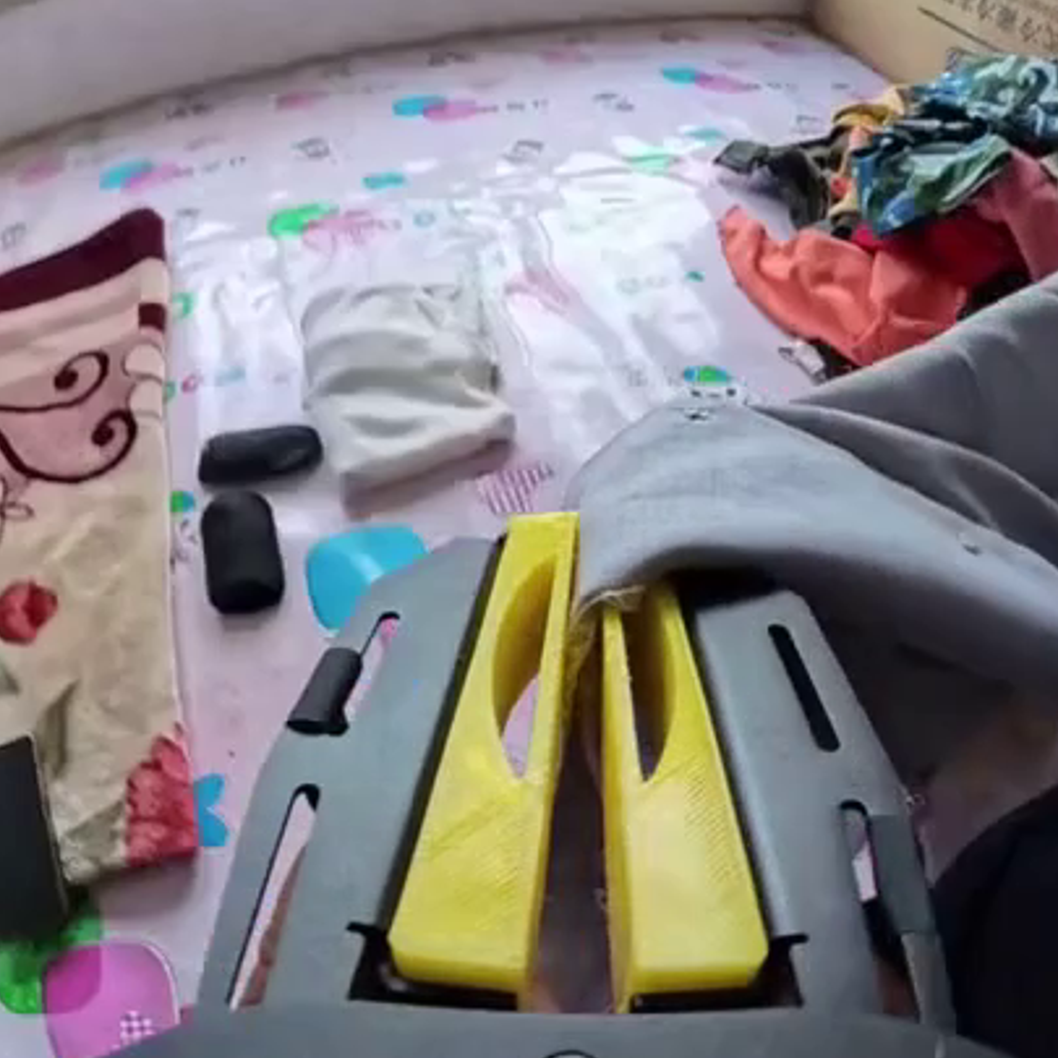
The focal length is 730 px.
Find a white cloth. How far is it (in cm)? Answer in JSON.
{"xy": [403, 377], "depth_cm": 91.0}
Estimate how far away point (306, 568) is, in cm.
80.1
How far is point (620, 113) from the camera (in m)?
1.553
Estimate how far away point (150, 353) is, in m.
0.970
